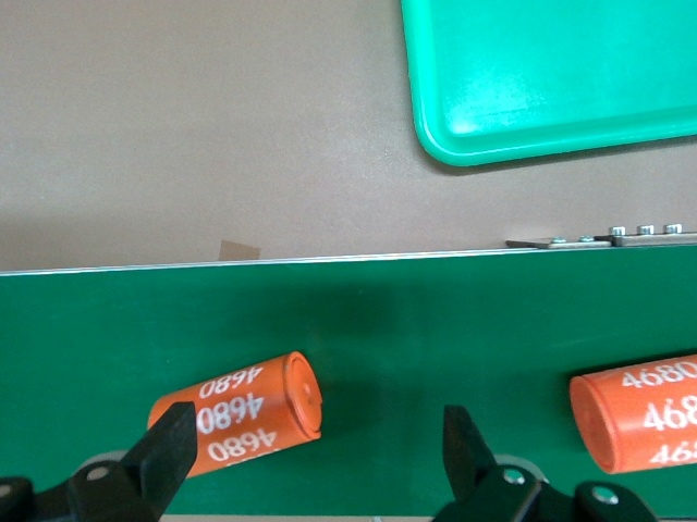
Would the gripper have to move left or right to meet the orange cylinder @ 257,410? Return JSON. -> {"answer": "left"}
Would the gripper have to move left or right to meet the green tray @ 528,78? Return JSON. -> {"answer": "right"}
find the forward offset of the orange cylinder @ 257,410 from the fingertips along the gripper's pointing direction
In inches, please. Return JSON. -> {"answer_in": 1.4}
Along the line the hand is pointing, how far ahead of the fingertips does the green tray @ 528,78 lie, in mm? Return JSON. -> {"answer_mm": 132}
